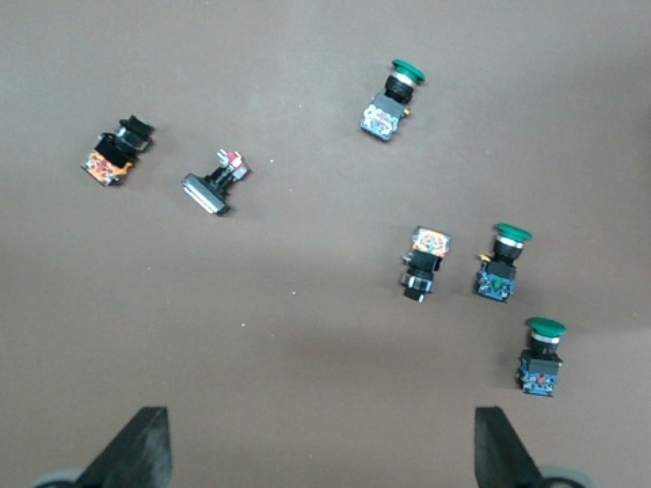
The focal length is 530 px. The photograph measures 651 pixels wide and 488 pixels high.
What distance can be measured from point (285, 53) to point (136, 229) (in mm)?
251

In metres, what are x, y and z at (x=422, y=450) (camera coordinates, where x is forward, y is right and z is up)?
(0.592, 0.110, -0.235)

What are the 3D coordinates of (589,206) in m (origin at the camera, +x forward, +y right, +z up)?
(0.545, 0.283, 0.040)

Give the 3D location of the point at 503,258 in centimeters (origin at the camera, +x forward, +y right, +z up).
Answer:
(54.3, 18.8, -1.5)

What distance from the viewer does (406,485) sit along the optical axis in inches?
23.55

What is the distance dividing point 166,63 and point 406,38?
25.7 cm

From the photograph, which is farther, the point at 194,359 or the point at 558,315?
the point at 194,359

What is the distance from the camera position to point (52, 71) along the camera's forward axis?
1.893 feet

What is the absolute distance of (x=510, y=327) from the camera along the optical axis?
0.567 metres

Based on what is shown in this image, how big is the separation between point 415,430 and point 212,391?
23.4 centimetres

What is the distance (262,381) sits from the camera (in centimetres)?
59.7

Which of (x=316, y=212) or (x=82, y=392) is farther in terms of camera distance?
(x=82, y=392)

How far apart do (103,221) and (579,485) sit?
22.61 inches

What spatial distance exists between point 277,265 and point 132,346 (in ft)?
0.626

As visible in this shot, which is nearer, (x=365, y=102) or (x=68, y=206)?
(x=365, y=102)

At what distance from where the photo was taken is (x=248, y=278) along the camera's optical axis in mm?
585

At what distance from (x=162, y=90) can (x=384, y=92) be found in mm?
238

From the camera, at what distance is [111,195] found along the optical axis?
0.587 metres

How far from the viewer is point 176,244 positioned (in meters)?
0.587

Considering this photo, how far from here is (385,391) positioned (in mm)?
587

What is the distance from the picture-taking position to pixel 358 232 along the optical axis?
0.569 m
